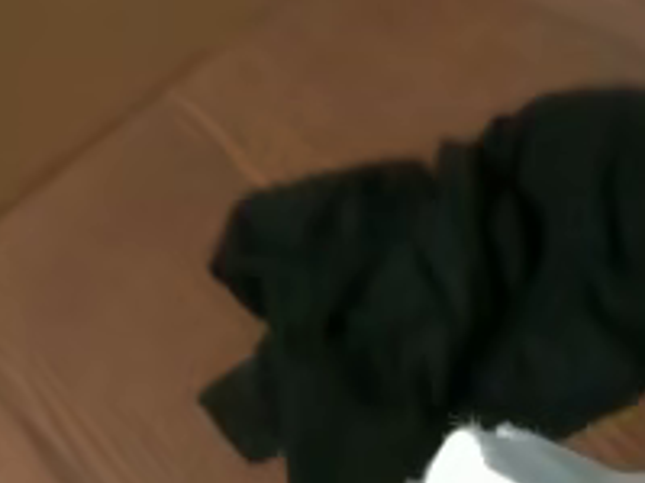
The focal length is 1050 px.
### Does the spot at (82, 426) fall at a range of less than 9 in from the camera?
nope

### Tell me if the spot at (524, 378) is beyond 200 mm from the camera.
yep

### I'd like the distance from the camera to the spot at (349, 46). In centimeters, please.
69.6 cm

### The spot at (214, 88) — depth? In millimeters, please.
696 mm

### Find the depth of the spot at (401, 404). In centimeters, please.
50.5 cm

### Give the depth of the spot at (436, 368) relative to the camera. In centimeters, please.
48.8 cm

